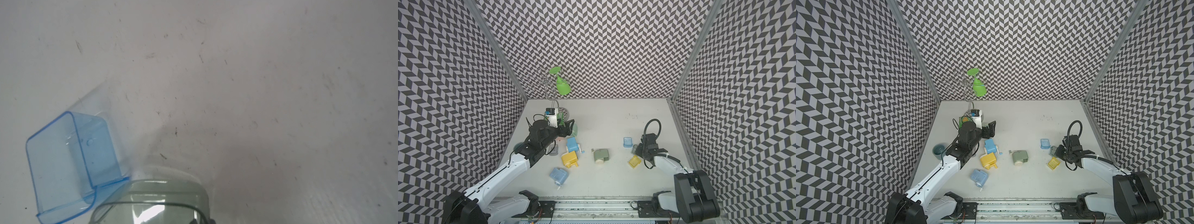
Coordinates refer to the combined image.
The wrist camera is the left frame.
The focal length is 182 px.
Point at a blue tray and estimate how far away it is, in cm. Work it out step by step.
Position in the image: (72, 168)
Edge pixels: (52, 121), (88, 210)
Span in pixels = sqrt((88 - 52)^2 + (210 - 121)^2) = 96 px
Real span ≈ 7.5 cm
Distance from the camera = focal length * real span / span in pixels = 182 * 7.5 / 96 = 14.2 cm
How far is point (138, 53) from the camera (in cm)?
12.7
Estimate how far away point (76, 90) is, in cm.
14.6
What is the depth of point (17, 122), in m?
0.169
